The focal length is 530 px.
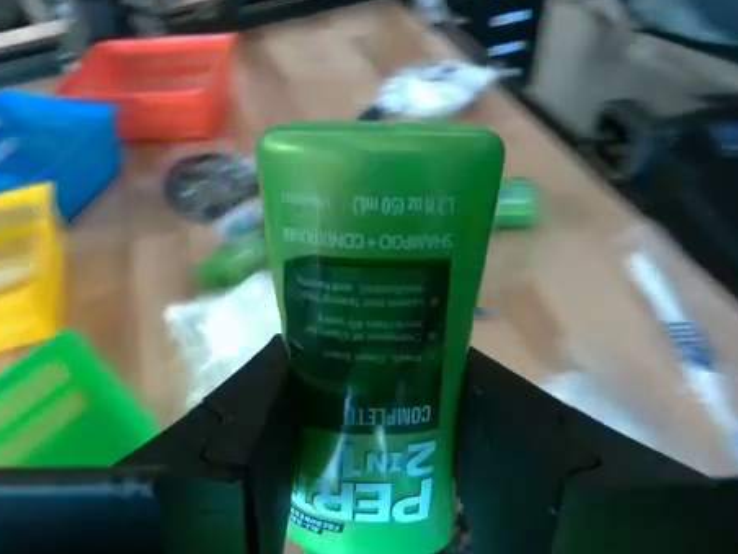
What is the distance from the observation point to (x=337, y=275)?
3.02 inches

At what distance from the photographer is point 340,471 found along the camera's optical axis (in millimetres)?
85

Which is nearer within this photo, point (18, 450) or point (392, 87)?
point (18, 450)

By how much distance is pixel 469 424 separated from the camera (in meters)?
0.085

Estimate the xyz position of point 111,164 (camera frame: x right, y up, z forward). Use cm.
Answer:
(-23.1, 10.1, 45.5)

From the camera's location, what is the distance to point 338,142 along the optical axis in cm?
7.2

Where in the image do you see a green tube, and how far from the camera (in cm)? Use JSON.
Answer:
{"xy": [377, 334], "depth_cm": 7.9}

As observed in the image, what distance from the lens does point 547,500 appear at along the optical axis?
0.064m

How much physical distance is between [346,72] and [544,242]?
316 mm

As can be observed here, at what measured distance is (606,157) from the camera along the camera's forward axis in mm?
424

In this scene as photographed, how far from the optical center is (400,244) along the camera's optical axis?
75mm

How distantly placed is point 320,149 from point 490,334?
28.8cm

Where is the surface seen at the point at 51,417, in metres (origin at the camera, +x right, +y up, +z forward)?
(-0.183, -0.081, 0.286)

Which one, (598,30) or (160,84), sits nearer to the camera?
(160,84)

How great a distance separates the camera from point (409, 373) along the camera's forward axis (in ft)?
0.266

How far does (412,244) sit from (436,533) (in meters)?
0.052

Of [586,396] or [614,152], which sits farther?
[614,152]

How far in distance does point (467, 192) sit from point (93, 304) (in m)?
0.364
